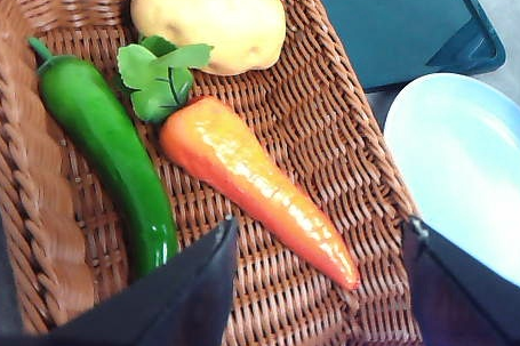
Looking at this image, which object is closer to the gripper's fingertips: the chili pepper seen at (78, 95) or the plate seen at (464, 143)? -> chili pepper
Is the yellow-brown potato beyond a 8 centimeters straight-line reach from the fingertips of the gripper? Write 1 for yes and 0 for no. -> 1
